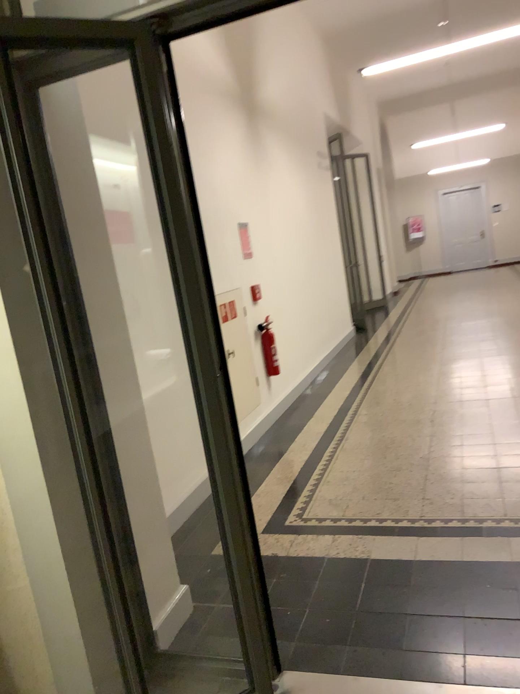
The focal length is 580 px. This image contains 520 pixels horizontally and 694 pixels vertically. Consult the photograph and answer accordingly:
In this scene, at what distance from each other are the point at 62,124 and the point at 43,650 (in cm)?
146

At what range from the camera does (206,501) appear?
175 centimetres

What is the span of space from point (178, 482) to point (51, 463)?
1599mm

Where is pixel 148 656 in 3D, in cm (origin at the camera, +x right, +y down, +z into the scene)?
(-33, 95, 173)

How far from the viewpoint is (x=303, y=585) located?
249 centimetres

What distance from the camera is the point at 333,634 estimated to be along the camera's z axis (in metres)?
2.14

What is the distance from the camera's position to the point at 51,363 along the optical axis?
1.59 meters

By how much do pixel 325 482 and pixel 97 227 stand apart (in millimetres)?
2452

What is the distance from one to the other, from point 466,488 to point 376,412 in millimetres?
1600

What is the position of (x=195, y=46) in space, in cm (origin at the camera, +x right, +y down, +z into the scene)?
(-50, -228, 448)

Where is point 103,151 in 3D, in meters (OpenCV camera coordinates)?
(-0.43, -0.51, 1.58)

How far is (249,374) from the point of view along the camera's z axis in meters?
4.71

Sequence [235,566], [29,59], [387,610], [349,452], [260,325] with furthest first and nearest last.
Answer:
[260,325], [349,452], [387,610], [235,566], [29,59]

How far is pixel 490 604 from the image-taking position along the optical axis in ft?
7.13

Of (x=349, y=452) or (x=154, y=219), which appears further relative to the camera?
(x=349, y=452)

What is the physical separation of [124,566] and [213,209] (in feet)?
10.7

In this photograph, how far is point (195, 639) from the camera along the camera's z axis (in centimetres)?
202

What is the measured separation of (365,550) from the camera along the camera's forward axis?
2695 millimetres

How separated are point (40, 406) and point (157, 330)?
0.47 m

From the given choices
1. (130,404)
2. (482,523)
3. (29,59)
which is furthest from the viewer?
(482,523)

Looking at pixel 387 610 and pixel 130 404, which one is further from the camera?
pixel 387 610

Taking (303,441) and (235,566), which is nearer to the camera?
(235,566)

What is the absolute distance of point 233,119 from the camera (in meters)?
4.90
